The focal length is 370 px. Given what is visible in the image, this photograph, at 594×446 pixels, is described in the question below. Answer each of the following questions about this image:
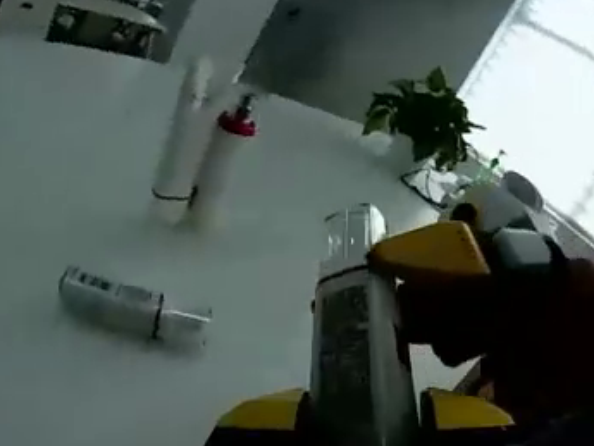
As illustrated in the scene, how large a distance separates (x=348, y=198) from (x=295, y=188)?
0.131m

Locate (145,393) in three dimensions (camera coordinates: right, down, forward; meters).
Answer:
(-0.106, 0.112, 0.210)

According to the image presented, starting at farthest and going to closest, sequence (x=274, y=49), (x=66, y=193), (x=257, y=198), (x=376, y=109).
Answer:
(x=274, y=49), (x=376, y=109), (x=257, y=198), (x=66, y=193)

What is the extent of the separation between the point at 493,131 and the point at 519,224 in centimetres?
257.8

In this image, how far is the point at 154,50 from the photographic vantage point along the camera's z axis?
2.647m

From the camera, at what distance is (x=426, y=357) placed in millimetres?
369

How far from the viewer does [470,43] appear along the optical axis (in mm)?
2341

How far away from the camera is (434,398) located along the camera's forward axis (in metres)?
0.090

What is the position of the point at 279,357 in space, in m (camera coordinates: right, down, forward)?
(-0.017, 0.113, 0.293)

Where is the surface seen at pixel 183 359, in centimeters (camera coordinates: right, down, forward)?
(-8.8, 10.0, 25.0)

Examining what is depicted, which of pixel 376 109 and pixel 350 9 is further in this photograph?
pixel 350 9

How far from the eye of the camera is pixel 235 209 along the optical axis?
483 mm

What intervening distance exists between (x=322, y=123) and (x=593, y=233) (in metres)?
2.025

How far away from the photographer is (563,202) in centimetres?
201.2

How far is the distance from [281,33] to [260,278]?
351.8 cm

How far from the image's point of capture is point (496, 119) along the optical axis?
2297 mm

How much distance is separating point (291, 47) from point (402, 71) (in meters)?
1.176

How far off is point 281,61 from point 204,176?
3.309 meters

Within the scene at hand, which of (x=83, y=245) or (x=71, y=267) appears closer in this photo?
(x=71, y=267)

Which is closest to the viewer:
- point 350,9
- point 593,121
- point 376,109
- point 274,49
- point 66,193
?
point 66,193

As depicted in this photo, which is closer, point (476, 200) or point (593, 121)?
point (476, 200)

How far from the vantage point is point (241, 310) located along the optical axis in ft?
1.063

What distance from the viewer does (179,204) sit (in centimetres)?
38.1
